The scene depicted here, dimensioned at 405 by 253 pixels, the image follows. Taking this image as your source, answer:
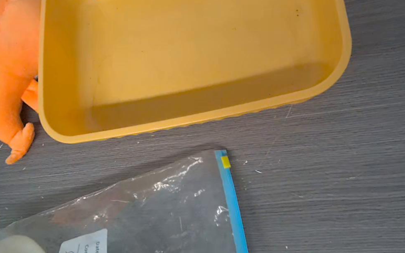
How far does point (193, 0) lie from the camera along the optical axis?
0.38 metres

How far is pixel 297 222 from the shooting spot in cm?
30.1

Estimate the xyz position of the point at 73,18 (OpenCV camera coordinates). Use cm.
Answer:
(-18.3, -14.4, 39.7)

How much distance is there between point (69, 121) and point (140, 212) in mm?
139

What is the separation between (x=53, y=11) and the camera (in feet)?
1.20

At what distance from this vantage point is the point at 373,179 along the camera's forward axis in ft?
0.95

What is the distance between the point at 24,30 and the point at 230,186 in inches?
12.03

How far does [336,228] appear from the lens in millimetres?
290

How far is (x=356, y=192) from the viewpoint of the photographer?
29.2cm

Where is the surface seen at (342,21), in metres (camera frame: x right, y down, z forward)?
(0.129, -0.091, 0.256)

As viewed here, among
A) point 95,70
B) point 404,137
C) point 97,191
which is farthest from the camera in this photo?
point 95,70

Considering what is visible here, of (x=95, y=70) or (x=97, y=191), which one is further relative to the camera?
(x=95, y=70)

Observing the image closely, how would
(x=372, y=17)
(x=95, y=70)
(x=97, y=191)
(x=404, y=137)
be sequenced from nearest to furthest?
(x=404, y=137), (x=372, y=17), (x=97, y=191), (x=95, y=70)

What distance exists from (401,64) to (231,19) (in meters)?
0.20

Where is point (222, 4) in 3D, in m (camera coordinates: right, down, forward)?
(0.026, -0.152, 0.368)

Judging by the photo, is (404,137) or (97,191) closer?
(404,137)

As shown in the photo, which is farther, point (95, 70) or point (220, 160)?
point (95, 70)

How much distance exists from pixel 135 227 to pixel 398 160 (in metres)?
0.30

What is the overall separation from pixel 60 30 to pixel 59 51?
30mm

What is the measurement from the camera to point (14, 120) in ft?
1.27

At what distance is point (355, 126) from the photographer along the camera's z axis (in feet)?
1.00

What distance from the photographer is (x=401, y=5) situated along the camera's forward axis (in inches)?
12.57

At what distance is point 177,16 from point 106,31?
0.11 m
